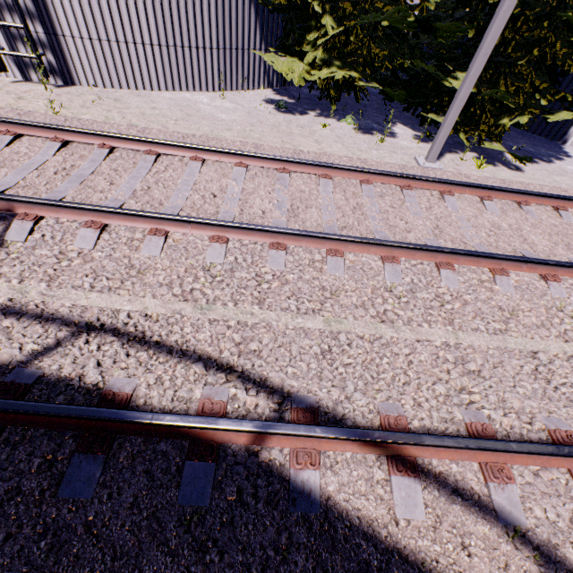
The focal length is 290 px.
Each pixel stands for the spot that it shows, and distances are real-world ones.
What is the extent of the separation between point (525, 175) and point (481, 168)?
1138 mm

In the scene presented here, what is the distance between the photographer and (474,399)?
2.74 meters

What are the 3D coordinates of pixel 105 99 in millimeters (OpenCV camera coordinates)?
(-4356, -4485, 6883)

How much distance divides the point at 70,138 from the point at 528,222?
323 inches

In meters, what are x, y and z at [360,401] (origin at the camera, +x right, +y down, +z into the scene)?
(0.66, 1.03, 2.57)

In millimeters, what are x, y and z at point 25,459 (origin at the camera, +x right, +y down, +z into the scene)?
(-1824, 1211, 2002)

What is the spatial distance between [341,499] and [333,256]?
2584 mm

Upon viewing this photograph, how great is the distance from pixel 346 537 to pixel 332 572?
204 millimetres

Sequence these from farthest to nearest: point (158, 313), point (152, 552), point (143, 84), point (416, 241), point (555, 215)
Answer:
1. point (143, 84)
2. point (555, 215)
3. point (416, 241)
4. point (158, 313)
5. point (152, 552)

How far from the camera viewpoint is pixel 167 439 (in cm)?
219

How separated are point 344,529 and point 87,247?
3815mm

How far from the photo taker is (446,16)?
7676mm

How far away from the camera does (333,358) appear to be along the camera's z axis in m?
2.90

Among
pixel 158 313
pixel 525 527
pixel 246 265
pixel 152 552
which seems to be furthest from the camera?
pixel 246 265

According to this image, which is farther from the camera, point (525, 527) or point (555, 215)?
point (555, 215)

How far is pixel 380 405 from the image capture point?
8.41ft

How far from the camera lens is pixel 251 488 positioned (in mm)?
2055

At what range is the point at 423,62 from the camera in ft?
23.9

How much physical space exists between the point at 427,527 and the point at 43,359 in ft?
10.9

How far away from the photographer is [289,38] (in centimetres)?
723

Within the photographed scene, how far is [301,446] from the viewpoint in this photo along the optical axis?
87.7 inches

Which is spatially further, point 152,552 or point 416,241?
point 416,241
